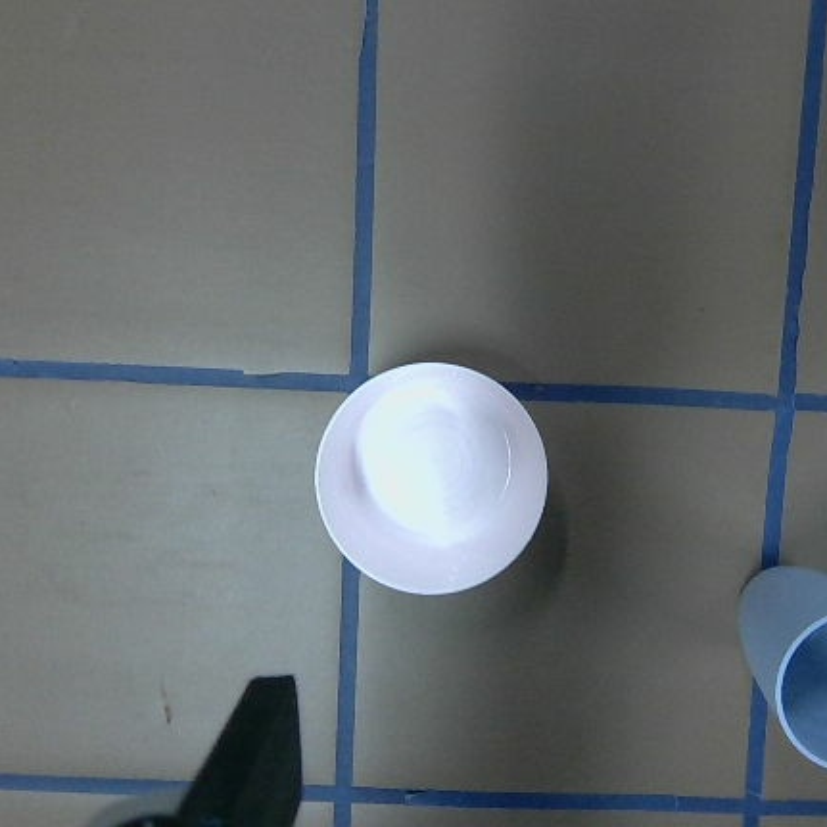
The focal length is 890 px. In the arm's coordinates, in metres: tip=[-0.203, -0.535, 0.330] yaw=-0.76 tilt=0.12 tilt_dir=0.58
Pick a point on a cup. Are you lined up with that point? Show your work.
Cup: pixel (806, 624)
Going straight down, the gripper lands at: (501, 479)
Gap right in the image ~ 0.140 m
Gap up in the image ~ -0.060 m
Image right, in the arm's axes = (cos(yaw), sin(yaw)) = (cos(-0.76), sin(-0.76)) = (0.725, -0.689)
Image up, in the arm's axes = (-sin(yaw), cos(yaw)) = (0.689, 0.725)
Move = gap right * image right + gap up * image up = 0.140 * (0.725, -0.689) + (-0.060) * (0.689, 0.725) = (0.060, -0.140) m
Target = tip + move = (-0.203, -0.535) + (0.060, -0.140) = (-0.143, -0.675) m
Length of the move = sqrt(0.060**2 + (-0.140)**2) = 0.152 m
Lined up (within 0.02 m)? 0.152 >= 0.02, so no
